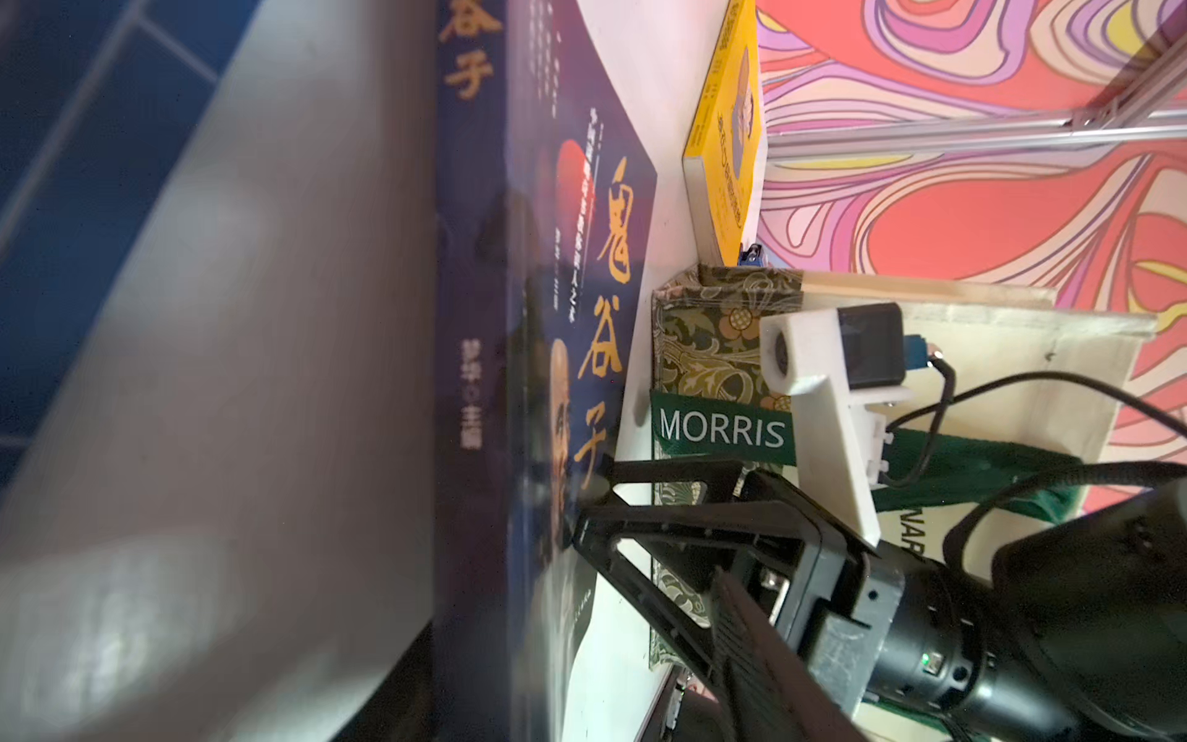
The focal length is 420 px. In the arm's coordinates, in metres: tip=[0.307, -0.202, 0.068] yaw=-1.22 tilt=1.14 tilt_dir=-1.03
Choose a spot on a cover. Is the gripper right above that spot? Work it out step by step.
Cover: pixel (575, 207)
Spot straight below the gripper: (424, 532)
Offset right in the image ~ 0.059 m
Offset up in the image ~ 0.083 m
Image right, in the arm's axes = (cos(yaw), sin(yaw)) = (cos(-1.22), sin(-1.22)) = (0.344, -0.939)
Image up, in the arm's axes = (-sin(yaw), cos(yaw)) = (0.939, 0.344)
Move = offset right * image right + offset up * image up = 0.059 * (0.344, -0.939) + 0.083 * (0.939, 0.344) = (0.098, -0.027) m
Goal = tip + move = (0.307, -0.202) + (0.098, -0.027) = (0.405, -0.229) m
Length of the move = sqrt(0.098**2 + (-0.027)**2) = 0.102 m
Lined up (within 0.02 m)? 0.102 >= 0.02, so no
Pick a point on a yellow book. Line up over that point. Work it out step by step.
Yellow book: pixel (723, 148)
Spot straight below the gripper: (424, 532)
Offset right in the image ~ 0.305 m
Offset up in the image ~ 0.134 m
Image right, in the arm's axes = (cos(yaw), sin(yaw)) = (cos(-1.22), sin(-1.22)) = (0.344, -0.939)
Image up, in the arm's axes = (-sin(yaw), cos(yaw)) = (0.939, 0.344)
Move = offset right * image right + offset up * image up = 0.305 * (0.344, -0.939) + 0.134 * (0.939, 0.344) = (0.231, -0.240) m
Goal = tip + move = (0.307, -0.202) + (0.231, -0.240) = (0.538, -0.442) m
Length of the move = sqrt(0.231**2 + (-0.240)**2) = 0.333 m
Lined up before moving (within 0.02 m)? 0.333 >= 0.02, so no
